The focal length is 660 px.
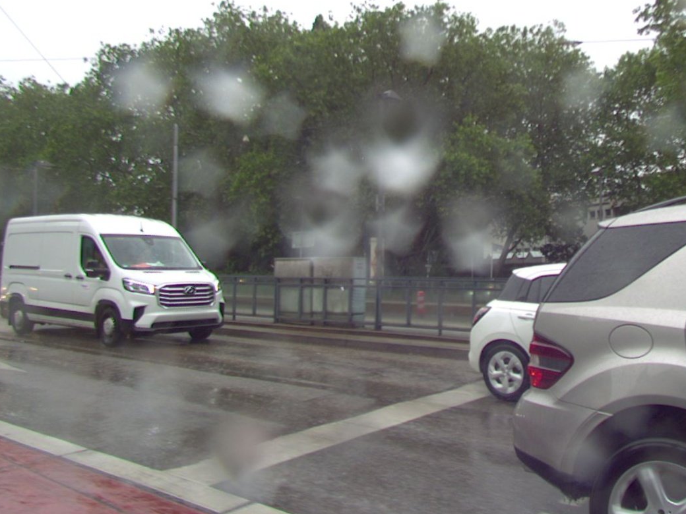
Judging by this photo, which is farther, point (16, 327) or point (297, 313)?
point (16, 327)

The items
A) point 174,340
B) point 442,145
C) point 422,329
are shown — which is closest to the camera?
point 422,329

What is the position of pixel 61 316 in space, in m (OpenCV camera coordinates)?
(-5.33, 1.10, 13.48)

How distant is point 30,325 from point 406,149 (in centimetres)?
2781

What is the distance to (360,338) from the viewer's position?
11.7 m

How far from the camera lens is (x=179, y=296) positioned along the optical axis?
501 inches

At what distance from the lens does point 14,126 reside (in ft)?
207

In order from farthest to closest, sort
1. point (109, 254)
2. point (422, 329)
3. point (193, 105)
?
point (193, 105)
point (109, 254)
point (422, 329)

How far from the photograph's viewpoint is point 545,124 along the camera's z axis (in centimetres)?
5511

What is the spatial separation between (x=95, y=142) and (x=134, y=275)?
149 feet

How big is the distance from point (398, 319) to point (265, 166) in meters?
33.9

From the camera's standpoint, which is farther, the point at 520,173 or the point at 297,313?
the point at 520,173

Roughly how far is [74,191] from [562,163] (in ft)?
149

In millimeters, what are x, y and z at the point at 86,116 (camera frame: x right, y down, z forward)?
(-19655, -10593, 54035)

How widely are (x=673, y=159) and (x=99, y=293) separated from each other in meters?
45.4

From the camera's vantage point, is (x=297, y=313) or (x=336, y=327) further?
(x=297, y=313)

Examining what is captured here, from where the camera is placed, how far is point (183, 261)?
13.8 metres

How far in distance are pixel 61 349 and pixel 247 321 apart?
4.18 metres

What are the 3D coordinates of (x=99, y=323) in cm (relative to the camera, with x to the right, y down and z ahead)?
(-427, 114, 1245)

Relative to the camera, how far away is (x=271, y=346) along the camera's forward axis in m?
11.6

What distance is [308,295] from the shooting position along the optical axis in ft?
45.1

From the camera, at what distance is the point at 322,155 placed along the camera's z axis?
1688 inches

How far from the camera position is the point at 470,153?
132ft
